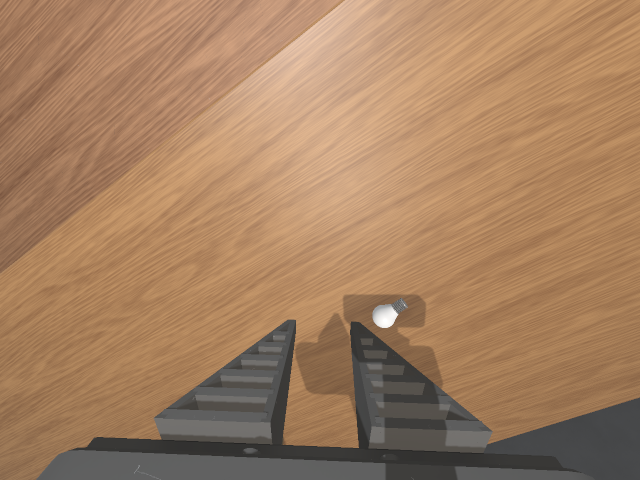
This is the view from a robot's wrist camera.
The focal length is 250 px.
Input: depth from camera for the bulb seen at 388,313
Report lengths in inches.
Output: 9.9 in.
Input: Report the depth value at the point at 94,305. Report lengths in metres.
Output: 0.273 m.
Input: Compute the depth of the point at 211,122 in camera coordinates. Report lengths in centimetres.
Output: 19.9 cm.
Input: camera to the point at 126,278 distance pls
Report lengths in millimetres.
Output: 259 mm.
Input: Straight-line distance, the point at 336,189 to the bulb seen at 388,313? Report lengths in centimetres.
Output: 13.4 cm.
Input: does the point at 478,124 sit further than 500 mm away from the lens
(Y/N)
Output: N.
